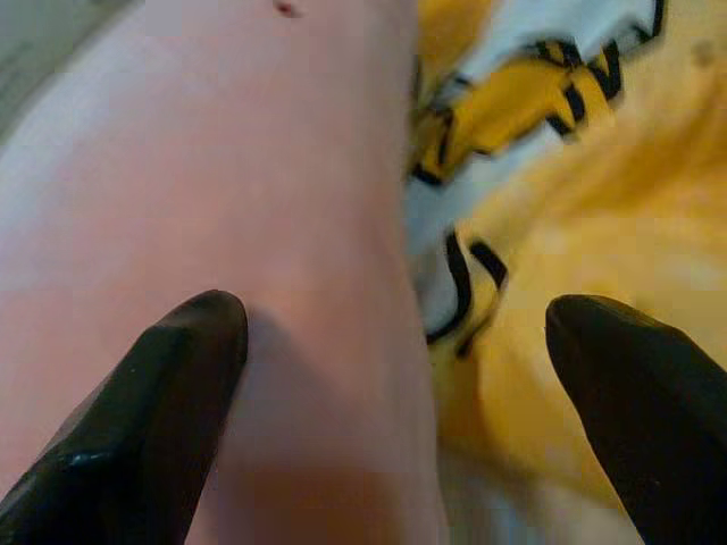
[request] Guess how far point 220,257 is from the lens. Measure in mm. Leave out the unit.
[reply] 116
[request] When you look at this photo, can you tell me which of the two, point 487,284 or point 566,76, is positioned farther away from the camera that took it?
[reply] point 566,76
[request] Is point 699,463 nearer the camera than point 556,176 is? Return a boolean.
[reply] True
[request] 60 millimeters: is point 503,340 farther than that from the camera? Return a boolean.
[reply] True
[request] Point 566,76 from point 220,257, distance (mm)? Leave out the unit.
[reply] 204
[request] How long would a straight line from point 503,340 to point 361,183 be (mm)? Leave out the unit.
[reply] 66
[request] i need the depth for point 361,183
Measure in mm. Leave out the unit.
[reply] 148
